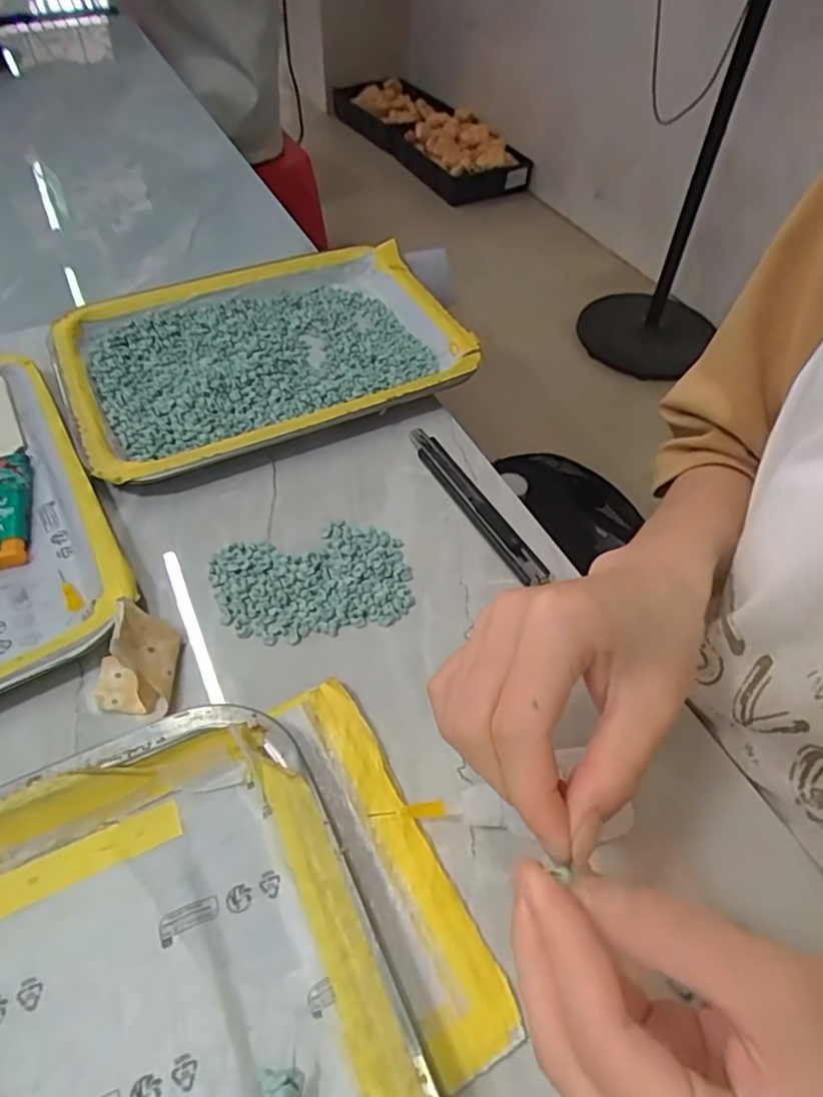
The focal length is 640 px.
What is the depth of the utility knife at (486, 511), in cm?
37.7
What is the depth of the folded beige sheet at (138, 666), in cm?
29.8
